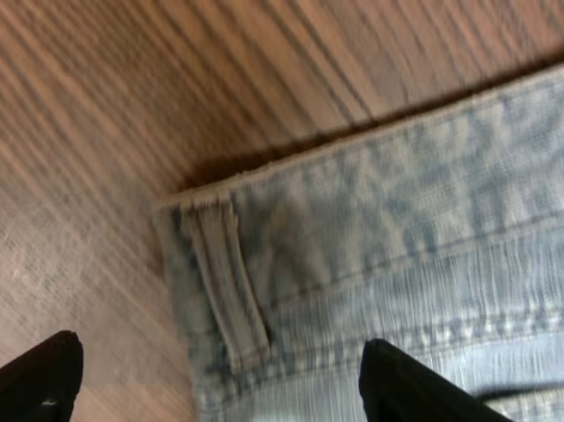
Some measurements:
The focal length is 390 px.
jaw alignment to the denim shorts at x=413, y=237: 6cm right, then 1cm up
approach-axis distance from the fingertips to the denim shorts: 4cm
